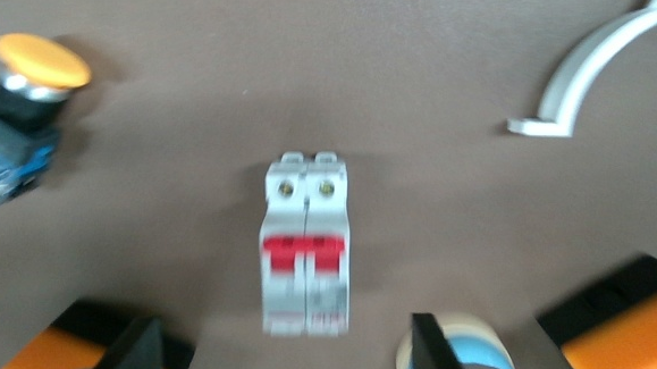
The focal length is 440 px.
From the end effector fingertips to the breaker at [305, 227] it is 4 centimetres.
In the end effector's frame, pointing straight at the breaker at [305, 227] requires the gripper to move up.
